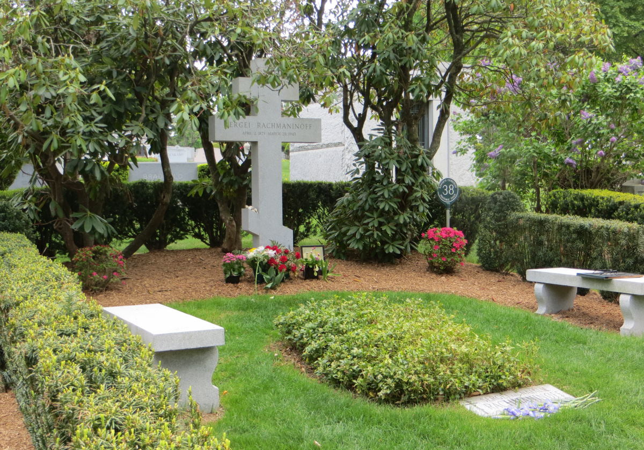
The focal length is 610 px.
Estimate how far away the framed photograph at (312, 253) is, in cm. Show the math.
Opposite edges: (300, 253), (324, 252)
Physical span ≈ 34.7 cm
Apparent span = sqrt((324 - 300)^2 + (253 - 252)^2) = 24 px
Distance = focal length * physical span / apparent span = 610 * 34.7 / 24 = 882.0 cm
